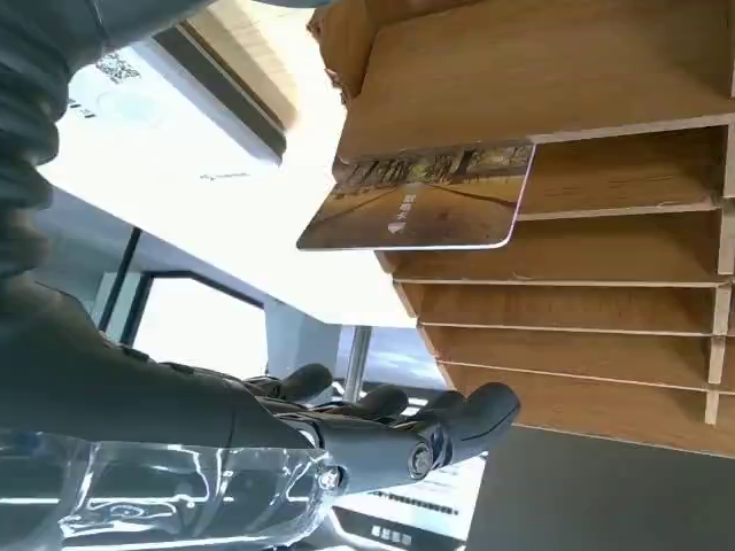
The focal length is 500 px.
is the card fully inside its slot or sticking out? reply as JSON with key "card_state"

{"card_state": "sticking out"}

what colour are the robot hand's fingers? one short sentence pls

The fingers are dark grey to black.

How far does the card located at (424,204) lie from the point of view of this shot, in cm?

approximately 11.7 centimetres

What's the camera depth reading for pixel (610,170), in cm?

approximately 12.9 centimetres

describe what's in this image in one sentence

A tilted wrist-camera view shows a dark robotic hand near a wooden unit divided into slots, with a picture card sticking out of one slot and a bright indoor space behind.

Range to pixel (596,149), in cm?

approximately 13.3 centimetres

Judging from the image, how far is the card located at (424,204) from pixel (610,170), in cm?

approximately 5.4 centimetres

